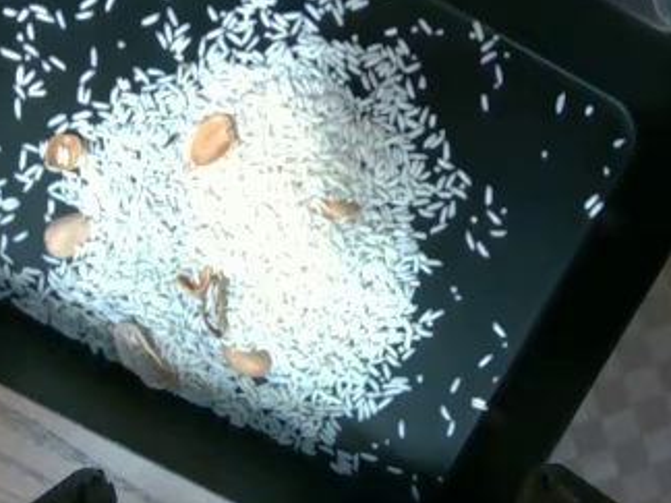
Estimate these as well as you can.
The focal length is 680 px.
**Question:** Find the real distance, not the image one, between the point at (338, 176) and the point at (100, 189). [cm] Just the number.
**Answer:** 8.5

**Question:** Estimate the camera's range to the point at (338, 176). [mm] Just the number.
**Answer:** 239

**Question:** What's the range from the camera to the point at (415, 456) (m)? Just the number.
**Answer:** 0.253

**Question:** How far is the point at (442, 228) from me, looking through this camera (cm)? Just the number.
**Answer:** 24.4

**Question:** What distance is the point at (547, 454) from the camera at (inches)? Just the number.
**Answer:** 8.6

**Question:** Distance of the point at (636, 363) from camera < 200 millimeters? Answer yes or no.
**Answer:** no

